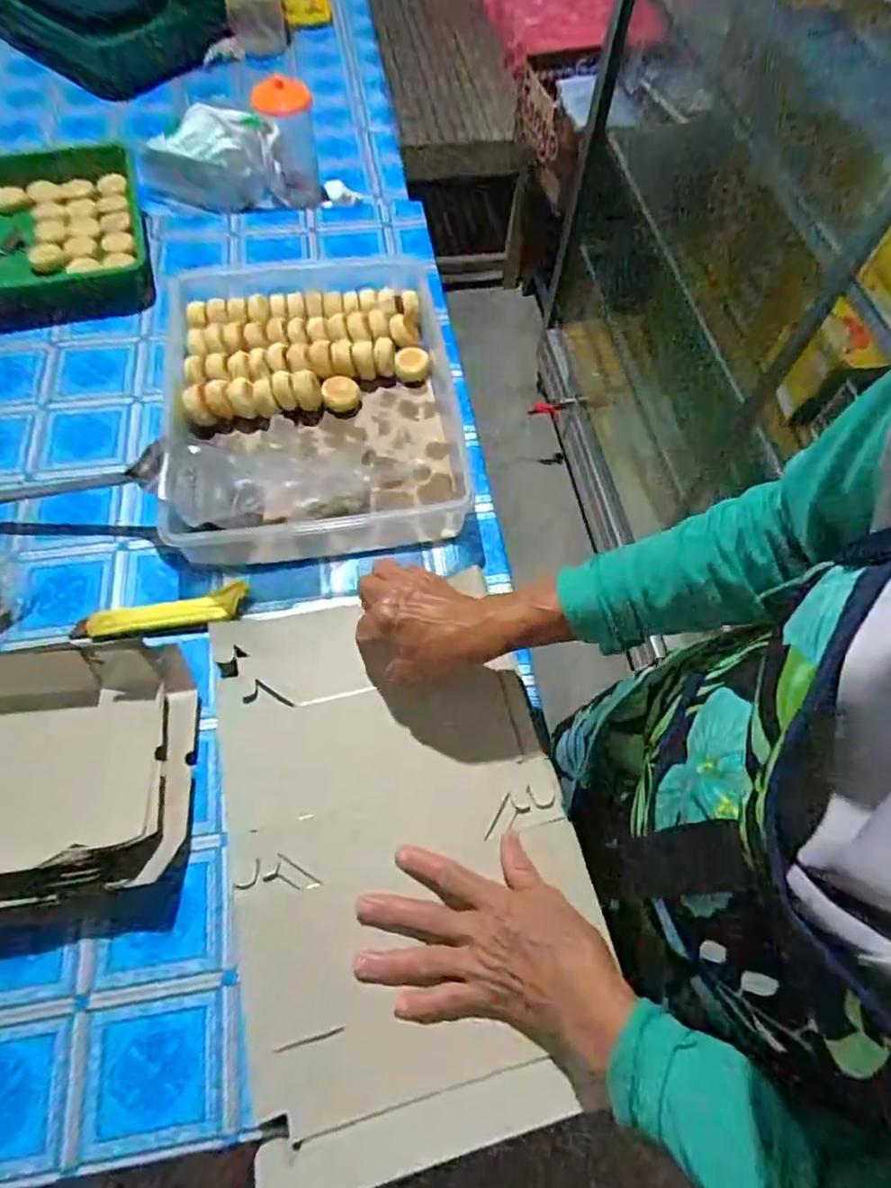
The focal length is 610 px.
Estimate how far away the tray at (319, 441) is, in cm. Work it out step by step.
Opposite edges: (159, 475), (470, 475)
True size ≈ 32.7 cm
Size in the image = 470 - 159 = 311 px
Depth = focal length * true size / size in the image = 610 * 32.7 / 311 = 64.1 cm
